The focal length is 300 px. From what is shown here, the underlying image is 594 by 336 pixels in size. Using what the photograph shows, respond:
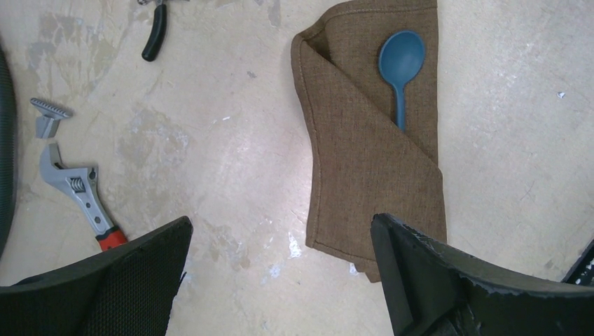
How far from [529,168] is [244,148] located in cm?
28.1

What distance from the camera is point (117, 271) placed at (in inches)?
3.40

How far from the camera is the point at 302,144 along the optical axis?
1.029 ft

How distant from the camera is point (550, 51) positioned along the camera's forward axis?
0.26 m

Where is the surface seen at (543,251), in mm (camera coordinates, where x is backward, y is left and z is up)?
(-292, -238, -79)

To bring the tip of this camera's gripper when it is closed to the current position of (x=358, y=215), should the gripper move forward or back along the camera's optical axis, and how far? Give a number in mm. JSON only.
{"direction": "forward", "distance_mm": 140}

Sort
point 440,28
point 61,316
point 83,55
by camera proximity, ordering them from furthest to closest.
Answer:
point 83,55 → point 440,28 → point 61,316

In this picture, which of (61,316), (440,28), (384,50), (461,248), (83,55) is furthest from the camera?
(83,55)

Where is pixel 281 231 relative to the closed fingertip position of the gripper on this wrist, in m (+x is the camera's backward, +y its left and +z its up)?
(-0.185, 0.014, -0.042)

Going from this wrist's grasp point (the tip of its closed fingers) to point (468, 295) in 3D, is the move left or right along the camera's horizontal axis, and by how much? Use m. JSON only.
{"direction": "right", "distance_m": 0.048}

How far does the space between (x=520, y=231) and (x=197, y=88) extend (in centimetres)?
36.0

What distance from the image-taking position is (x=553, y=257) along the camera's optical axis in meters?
0.29

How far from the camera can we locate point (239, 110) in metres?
0.32

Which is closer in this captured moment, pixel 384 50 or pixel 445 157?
pixel 384 50

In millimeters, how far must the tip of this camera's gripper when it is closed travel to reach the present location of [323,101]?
153

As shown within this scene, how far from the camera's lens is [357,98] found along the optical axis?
0.26 metres

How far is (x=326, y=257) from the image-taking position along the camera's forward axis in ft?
1.08

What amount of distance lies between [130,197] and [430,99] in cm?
34.6

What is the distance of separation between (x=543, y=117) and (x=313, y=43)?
223 mm

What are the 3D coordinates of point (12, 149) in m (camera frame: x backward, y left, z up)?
(-0.363, 0.351, 0.026)

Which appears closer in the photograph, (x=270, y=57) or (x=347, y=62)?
(x=347, y=62)

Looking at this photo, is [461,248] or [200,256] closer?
[461,248]

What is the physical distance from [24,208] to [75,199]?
0.299 feet

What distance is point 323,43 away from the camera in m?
0.28

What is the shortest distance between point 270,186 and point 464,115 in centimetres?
20.6

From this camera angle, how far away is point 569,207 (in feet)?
0.93

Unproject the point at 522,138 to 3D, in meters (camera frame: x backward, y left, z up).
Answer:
(-0.279, -0.207, 0.030)
